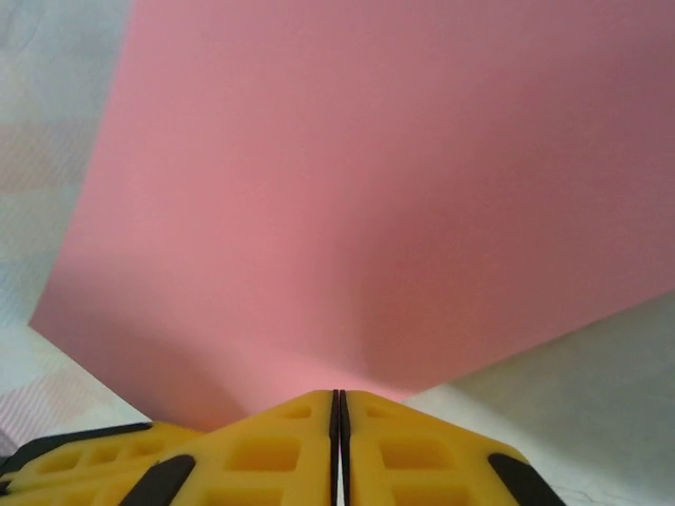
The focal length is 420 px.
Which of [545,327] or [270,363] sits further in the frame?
[270,363]

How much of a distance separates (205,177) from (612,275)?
0.358 feet

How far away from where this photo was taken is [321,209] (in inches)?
4.12

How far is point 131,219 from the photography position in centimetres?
16.4

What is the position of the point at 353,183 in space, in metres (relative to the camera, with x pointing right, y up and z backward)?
(0.005, 0.016, -0.097)

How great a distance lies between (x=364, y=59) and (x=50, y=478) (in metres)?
0.14

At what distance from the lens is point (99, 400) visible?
252mm

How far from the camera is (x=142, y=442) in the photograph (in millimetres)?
130

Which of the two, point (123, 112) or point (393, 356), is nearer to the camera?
point (393, 356)

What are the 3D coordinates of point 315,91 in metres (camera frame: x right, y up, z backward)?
(-0.004, 0.038, -0.096)

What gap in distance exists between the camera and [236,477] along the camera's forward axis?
5.8 cm

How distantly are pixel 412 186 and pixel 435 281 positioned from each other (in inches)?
0.85

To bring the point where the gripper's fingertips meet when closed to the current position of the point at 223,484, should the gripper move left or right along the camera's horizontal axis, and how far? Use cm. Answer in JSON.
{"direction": "left", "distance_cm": 1.7}

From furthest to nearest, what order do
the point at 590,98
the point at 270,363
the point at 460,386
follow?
the point at 270,363
the point at 460,386
the point at 590,98

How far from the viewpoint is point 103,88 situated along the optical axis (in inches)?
5.92

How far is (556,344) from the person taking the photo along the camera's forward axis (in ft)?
0.26

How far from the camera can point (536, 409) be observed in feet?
0.28

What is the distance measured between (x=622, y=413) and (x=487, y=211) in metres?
0.04

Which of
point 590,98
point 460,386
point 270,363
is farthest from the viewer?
point 270,363

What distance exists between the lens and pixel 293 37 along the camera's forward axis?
0.10m

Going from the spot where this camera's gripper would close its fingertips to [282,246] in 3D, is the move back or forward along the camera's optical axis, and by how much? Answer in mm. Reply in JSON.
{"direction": "forward", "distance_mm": 24}

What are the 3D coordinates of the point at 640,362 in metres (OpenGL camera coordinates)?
(0.054, -0.019, -0.072)

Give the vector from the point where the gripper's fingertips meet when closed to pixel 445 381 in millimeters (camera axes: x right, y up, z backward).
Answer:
(25, 5, -5)

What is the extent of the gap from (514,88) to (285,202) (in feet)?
0.20

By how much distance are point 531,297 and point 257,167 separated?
0.07m

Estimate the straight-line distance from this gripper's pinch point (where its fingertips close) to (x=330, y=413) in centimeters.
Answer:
1.6

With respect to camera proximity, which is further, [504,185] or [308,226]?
[308,226]
